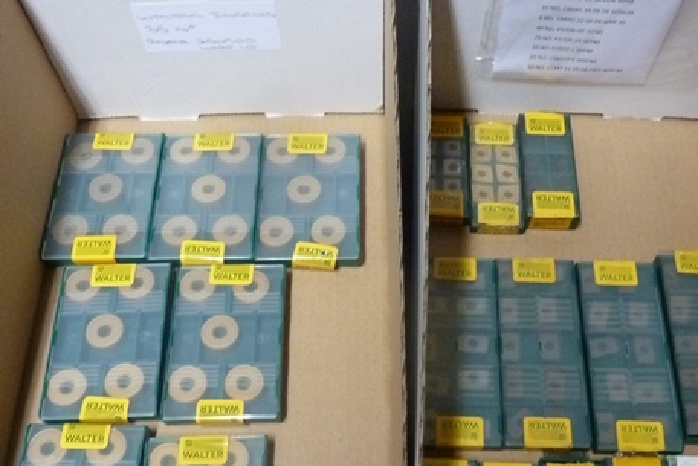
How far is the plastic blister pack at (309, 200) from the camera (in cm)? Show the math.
Opposite edges: (338, 134), (339, 265)
Physical size ≈ 9.8 cm
Apparent size = √((339 − 338)² + (265 − 134)²) = 131 px
Focal length ≈ 710 px
Distance = focal length × physical size ÷ apparent size = 710 × 9.8 ÷ 131 = 53.1 cm
